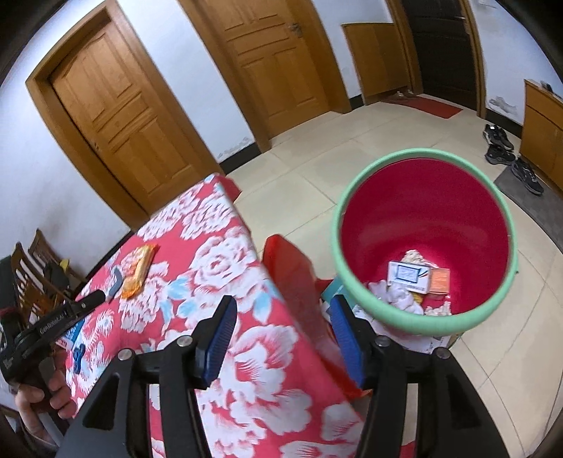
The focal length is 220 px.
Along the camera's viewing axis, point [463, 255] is 28.6 centimeters out.
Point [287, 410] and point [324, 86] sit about 227.6 centimeters from each other.
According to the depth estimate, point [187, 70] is 103.9 centimeters from the camera.
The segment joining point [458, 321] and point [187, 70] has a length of 177.4 centimeters.
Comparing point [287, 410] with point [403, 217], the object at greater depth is point [403, 217].
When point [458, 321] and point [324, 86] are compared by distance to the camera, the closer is point [458, 321].
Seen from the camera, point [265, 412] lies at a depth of 12.7 centimeters.
